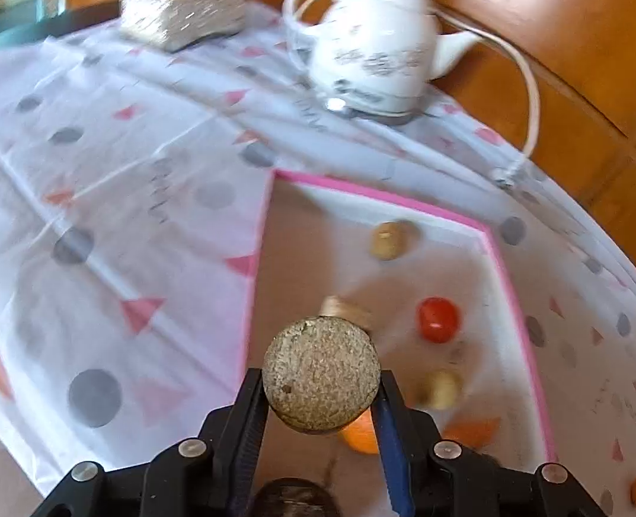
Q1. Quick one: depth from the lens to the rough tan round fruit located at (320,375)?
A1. 9.6 cm

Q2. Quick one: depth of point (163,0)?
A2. 35.4 cm

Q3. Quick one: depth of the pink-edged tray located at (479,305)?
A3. 26.9 cm

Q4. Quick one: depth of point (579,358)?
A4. 28.4 cm

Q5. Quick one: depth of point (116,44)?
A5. 40.1 cm

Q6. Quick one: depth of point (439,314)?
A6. 22.2 cm

